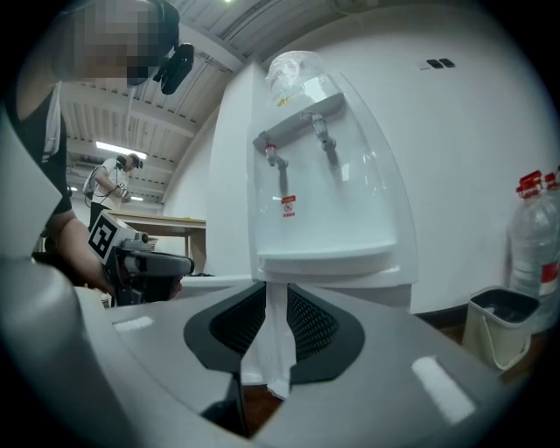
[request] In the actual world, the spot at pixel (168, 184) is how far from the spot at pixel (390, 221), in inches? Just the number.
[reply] 205.7
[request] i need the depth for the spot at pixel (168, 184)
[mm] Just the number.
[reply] 3527
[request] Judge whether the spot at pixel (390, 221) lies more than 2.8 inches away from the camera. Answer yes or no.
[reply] Yes.
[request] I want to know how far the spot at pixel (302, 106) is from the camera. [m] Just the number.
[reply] 0.241
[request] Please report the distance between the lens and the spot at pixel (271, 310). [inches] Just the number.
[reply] 11.6
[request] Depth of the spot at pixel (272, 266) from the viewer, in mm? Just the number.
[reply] 235
